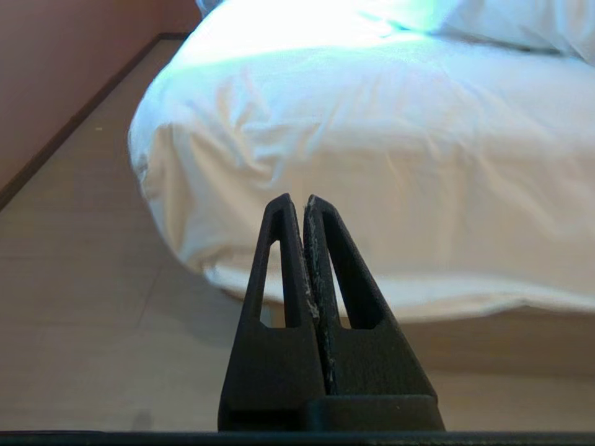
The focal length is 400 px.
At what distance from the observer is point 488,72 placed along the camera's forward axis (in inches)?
19.75

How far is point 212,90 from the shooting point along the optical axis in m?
0.483

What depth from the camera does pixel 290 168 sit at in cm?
47.8

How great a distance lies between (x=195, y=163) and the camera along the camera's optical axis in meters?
0.476

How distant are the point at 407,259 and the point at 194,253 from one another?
0.292 m

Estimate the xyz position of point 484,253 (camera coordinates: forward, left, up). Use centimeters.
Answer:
(52.0, -23.5, -3.9)

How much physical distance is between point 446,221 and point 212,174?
29.0 centimetres

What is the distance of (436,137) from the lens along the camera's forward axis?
1.475 ft

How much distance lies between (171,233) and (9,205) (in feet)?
3.081

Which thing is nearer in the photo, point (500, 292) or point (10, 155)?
point (500, 292)

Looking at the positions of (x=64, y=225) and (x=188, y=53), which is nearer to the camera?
(x=188, y=53)

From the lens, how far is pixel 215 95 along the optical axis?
0.480 m

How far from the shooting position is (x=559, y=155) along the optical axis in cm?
44.7

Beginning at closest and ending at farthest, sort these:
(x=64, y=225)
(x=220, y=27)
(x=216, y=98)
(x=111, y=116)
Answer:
(x=216, y=98) → (x=220, y=27) → (x=64, y=225) → (x=111, y=116)

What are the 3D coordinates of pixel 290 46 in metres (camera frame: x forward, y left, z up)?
(0.556, 0.011, 0.243)

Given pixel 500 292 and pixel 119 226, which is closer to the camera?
pixel 500 292

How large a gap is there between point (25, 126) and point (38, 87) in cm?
15.8

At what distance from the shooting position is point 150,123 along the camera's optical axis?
0.474 meters

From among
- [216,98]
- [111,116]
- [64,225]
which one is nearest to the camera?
[216,98]

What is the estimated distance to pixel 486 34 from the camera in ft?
1.874

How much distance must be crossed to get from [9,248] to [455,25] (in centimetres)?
115.6

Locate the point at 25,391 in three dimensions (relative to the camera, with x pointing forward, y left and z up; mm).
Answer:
(747, 529, -329)

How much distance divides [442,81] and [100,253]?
36.25 inches
